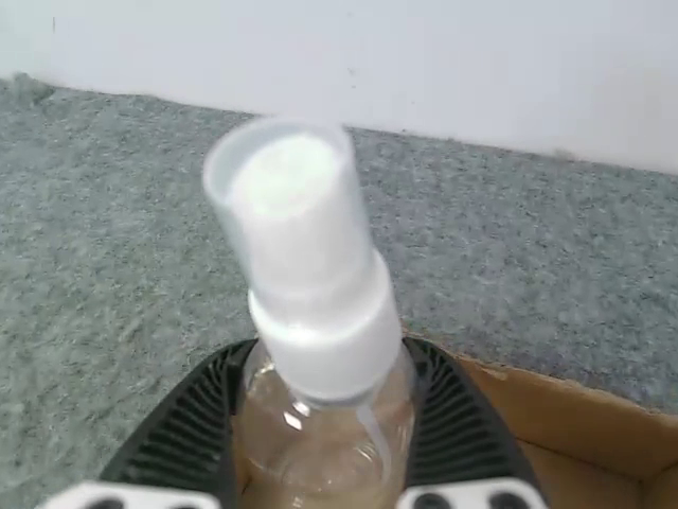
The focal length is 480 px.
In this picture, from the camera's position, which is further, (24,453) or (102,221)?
(102,221)

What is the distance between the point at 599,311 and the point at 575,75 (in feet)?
0.39

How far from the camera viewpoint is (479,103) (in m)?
0.27

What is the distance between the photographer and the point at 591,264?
23.7cm

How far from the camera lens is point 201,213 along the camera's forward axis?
289mm

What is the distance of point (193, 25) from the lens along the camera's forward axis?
0.30 m

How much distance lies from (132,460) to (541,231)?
0.730 ft

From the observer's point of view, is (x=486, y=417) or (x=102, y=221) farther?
(x=102, y=221)

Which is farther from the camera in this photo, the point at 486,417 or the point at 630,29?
the point at 630,29

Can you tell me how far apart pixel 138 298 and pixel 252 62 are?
16.1 cm

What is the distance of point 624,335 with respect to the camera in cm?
21.5

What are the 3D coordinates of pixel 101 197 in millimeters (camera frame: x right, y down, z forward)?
(-158, -37, 308)

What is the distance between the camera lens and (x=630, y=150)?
26.2 centimetres

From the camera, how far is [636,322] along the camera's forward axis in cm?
21.8

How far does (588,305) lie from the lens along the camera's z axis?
0.23 m

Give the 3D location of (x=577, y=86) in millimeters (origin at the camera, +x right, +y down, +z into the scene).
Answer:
(117, -86, 245)

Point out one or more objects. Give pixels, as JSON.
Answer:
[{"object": "clear bottle", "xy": [277, 424]}]

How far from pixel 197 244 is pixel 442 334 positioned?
0.15 m
